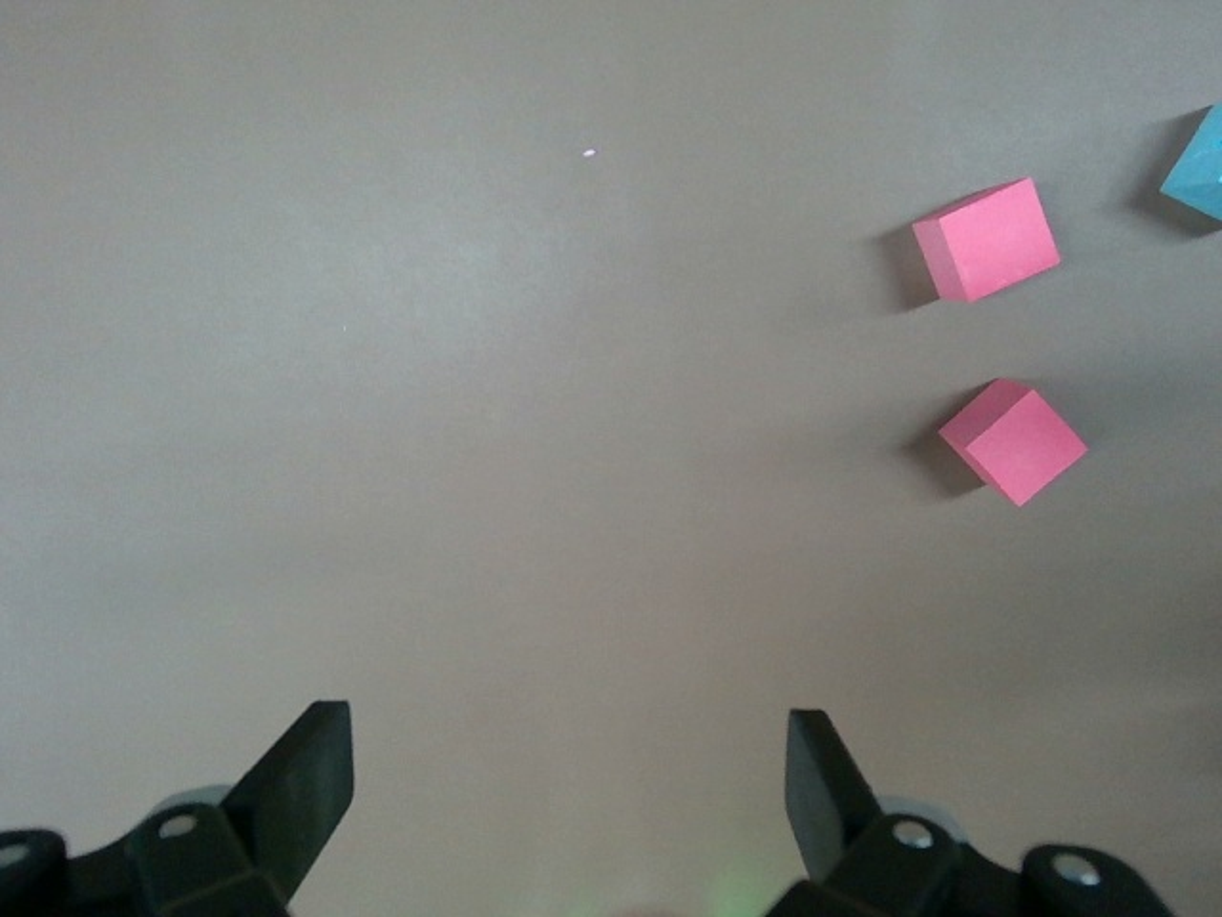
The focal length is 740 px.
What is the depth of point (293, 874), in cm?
12.5
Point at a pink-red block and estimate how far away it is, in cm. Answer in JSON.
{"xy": [1007, 434], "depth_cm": 50.6}
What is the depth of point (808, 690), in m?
0.63
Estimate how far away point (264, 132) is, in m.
0.56
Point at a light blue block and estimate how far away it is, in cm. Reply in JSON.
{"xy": [1194, 182], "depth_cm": 48.1}
